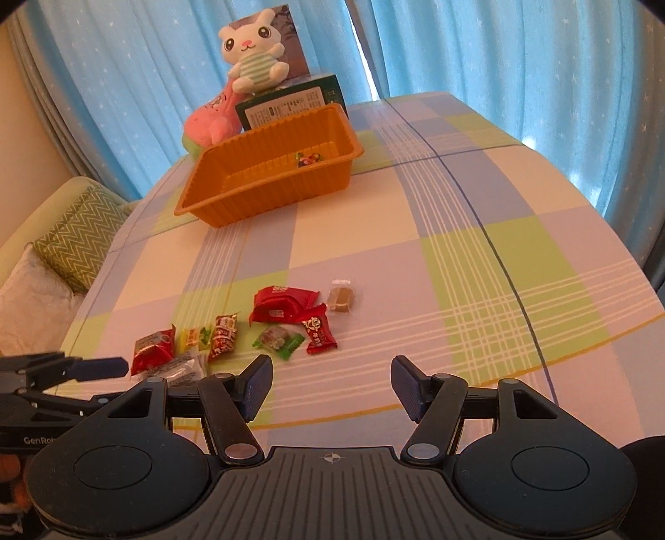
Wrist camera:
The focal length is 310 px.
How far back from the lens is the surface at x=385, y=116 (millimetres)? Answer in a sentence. Along the camera's viewing axis, the surface at x=385, y=116 is 580 mm out.
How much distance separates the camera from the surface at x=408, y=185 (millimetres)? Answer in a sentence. From the lens, the surface at x=408, y=185 is about 387 mm away.
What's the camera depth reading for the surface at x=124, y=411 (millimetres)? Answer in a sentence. The z-distance from the camera to the surface at x=124, y=411 is 66 mm.
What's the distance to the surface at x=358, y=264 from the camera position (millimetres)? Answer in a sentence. The range from the camera to the surface at x=358, y=264 is 313 mm.
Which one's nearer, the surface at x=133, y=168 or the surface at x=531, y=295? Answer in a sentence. Measured from the camera, the closer of the surface at x=133, y=168 and the surface at x=531, y=295 is the surface at x=531, y=295.
